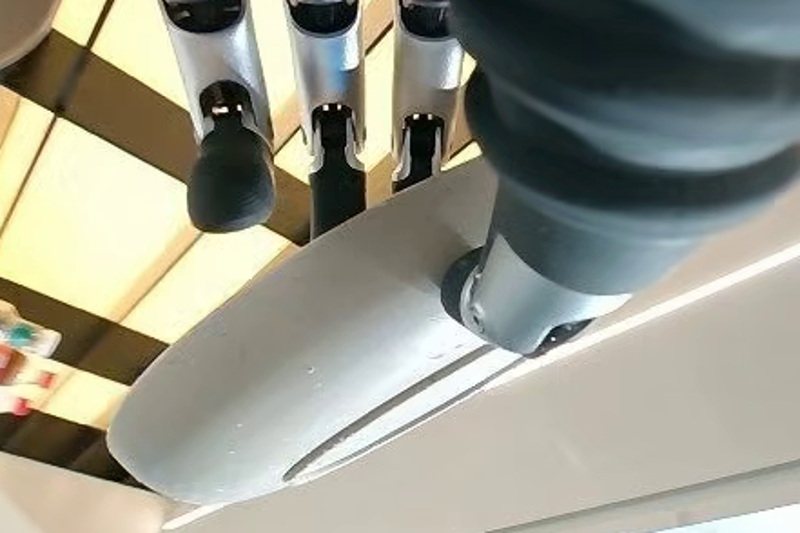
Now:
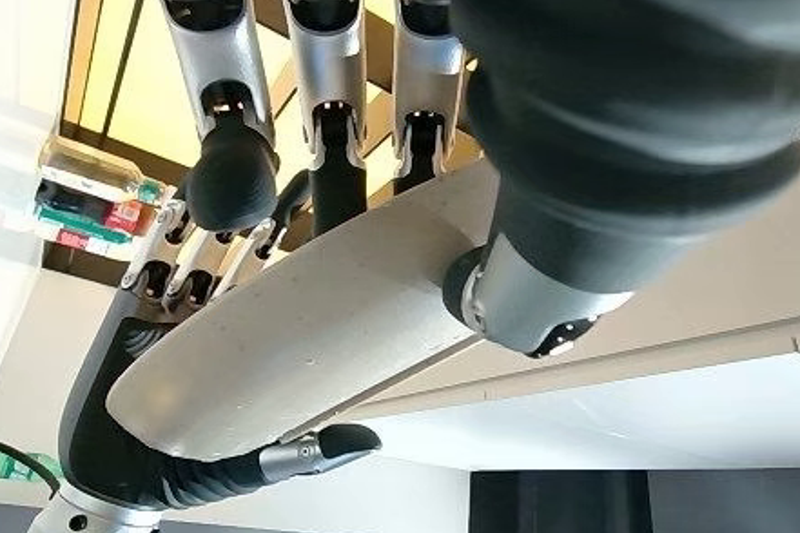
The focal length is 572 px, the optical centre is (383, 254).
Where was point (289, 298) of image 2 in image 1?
moved
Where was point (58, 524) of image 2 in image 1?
out of view
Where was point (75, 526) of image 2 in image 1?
out of view
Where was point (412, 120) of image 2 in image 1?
on the gripper
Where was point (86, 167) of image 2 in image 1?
out of view
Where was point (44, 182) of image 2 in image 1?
out of view
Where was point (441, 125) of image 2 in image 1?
on the gripper
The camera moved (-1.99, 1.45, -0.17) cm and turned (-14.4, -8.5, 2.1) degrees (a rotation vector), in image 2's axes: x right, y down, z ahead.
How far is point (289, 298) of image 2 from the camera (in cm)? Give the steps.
Match in image 1: it moved, so can't triangulate
Depth ~ 12.7 cm
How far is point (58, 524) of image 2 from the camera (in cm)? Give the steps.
Match in image 1: out of view, so can't triangulate
Depth ~ 23.4 cm
